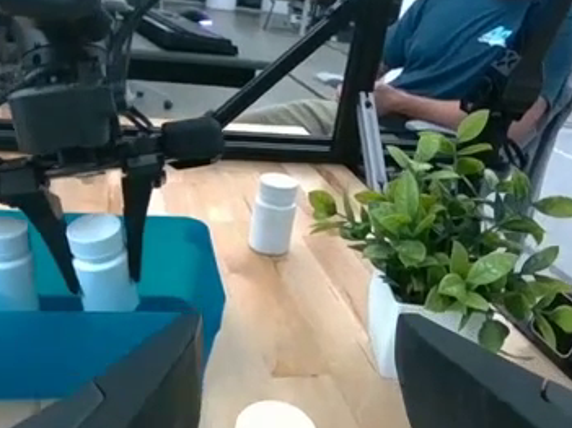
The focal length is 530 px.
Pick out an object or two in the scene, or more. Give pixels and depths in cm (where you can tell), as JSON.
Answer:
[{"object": "basket", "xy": [38, 357], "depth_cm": 28.9}, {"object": "teal shirt", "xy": [462, 44]}]

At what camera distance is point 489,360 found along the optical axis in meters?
0.083

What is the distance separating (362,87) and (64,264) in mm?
508

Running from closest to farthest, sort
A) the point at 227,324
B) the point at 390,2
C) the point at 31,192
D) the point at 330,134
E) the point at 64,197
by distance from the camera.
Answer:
the point at 31,192 < the point at 227,324 < the point at 64,197 < the point at 390,2 < the point at 330,134

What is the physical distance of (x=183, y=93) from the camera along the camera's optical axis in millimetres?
1028

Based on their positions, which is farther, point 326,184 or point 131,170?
point 326,184

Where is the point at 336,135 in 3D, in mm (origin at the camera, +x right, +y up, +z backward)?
(71, 110, -767)

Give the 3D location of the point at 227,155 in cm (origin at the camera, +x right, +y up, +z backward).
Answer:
(-8.2, 8.0, -72.9)

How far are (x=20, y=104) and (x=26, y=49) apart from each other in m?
0.067

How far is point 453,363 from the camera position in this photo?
0.082 metres

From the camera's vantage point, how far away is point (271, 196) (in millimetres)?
488

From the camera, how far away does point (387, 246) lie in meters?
0.333

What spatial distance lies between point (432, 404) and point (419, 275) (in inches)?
9.65

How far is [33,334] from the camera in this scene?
28.2 centimetres

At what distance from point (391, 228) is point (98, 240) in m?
0.183

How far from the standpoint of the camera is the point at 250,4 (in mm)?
3740

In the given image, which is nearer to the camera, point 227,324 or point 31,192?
point 31,192

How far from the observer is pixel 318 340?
400 mm
